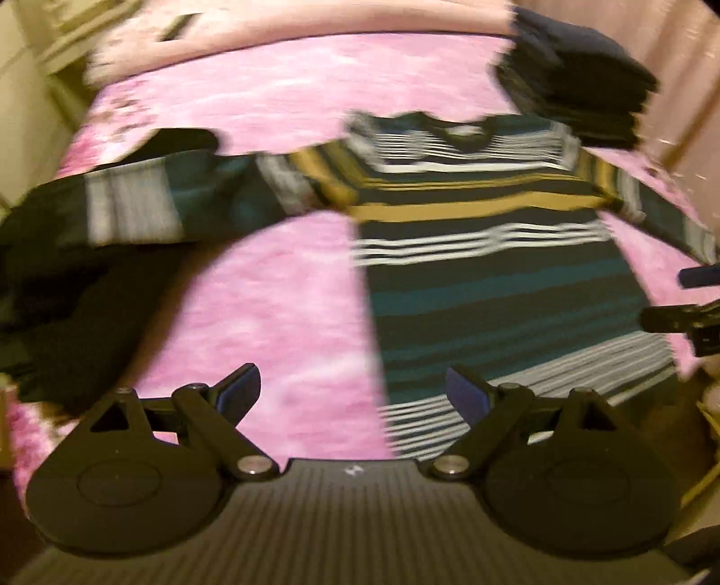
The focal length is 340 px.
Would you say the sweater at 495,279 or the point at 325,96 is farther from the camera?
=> the point at 325,96
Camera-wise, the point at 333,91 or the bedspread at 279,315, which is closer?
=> the bedspread at 279,315
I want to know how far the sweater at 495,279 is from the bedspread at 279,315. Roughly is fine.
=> 28 centimeters
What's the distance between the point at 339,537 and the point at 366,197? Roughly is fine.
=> 46 centimeters
